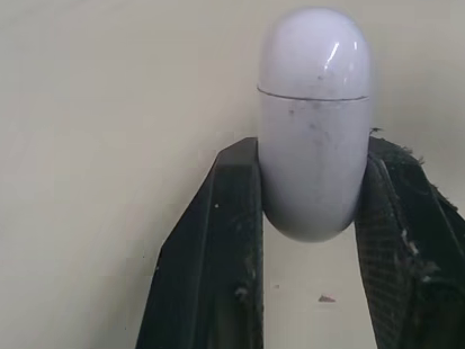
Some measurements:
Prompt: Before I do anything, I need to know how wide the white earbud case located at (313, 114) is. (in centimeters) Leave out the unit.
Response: 2.0

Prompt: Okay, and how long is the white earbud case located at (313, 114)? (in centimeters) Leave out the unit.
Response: 4.2

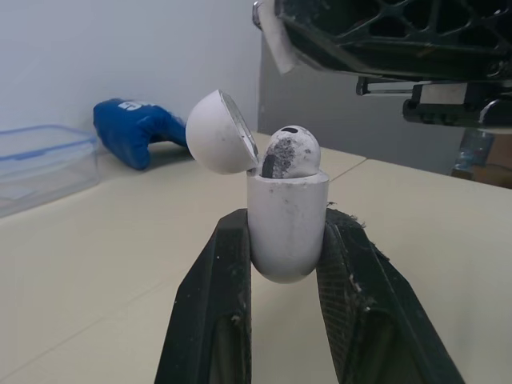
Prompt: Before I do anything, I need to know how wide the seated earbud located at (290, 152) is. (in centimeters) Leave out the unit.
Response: 1.3

